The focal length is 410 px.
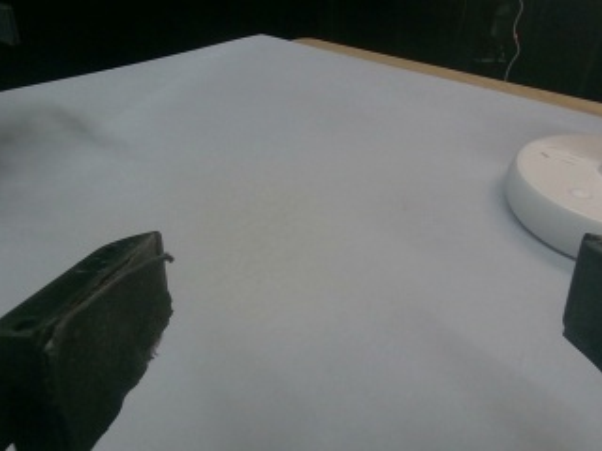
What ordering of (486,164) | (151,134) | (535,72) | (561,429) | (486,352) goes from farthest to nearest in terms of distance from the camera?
(535,72) > (151,134) > (486,164) > (486,352) > (561,429)

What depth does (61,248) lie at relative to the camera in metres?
0.253

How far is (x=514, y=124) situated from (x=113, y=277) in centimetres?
37.4

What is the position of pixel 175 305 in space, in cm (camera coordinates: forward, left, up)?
(21.0, 6.3, -4.0)

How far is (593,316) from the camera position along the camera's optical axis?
2.89 inches

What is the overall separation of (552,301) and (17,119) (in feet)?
1.578

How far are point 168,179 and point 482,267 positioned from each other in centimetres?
22.5

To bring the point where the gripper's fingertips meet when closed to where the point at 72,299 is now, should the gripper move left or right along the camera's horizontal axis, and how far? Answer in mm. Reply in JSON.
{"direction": "left", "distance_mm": 49}

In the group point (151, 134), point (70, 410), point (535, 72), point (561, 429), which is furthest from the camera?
point (535, 72)

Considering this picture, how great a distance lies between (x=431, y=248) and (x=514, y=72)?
158.3cm

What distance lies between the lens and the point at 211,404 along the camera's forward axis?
0.167 metres

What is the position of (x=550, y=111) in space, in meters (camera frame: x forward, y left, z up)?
(0.372, -0.236, 0.108)

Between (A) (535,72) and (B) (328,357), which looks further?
(A) (535,72)

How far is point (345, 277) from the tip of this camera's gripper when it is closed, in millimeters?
108

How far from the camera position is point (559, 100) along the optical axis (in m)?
0.448

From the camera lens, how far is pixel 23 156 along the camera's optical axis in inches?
13.85

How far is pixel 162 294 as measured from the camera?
0.293 feet

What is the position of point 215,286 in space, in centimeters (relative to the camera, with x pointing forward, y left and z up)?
(21.9, 4.5, -3.2)

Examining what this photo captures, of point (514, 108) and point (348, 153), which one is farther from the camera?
point (514, 108)

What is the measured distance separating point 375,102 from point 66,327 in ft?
1.289

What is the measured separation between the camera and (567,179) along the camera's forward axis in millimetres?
227

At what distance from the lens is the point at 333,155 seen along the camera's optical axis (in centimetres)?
32.5

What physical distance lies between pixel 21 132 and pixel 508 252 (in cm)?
42.4

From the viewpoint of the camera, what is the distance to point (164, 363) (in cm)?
18.4

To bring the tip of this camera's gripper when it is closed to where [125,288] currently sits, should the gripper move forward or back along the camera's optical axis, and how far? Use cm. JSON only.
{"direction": "back", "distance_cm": 3.9}

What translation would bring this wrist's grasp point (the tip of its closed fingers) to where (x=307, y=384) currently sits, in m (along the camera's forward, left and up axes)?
(0.058, 0.012, -0.058)

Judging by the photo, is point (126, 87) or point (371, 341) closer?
point (371, 341)
